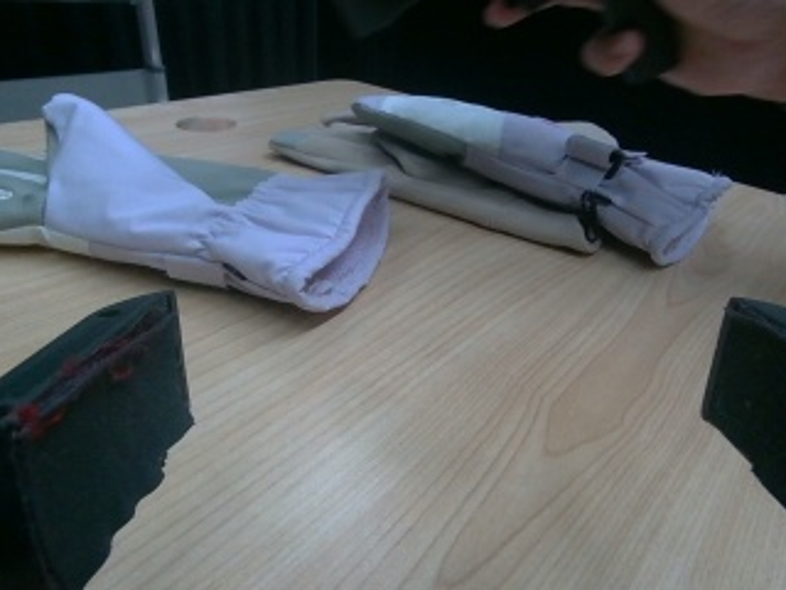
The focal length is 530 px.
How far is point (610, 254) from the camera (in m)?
0.299
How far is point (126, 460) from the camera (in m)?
0.073
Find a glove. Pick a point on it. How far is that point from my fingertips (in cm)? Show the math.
Where the fingertips would meet: at (444, 326), depth ≈ 11.2 cm
Glove: at (647, 197), depth ≈ 28.5 cm
Forward = object depth - fingertip depth = 28.5 - 11.2 = 17.3 cm
Right of the fingertips ≈ 12.6 cm
Down from the fingertips ≈ -5.9 cm
Straight-line distance = √(forward² + right² + down²) = √(17.3² + 12.6² + (-5.9)²) = 22.2 cm
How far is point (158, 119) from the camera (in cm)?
45.5
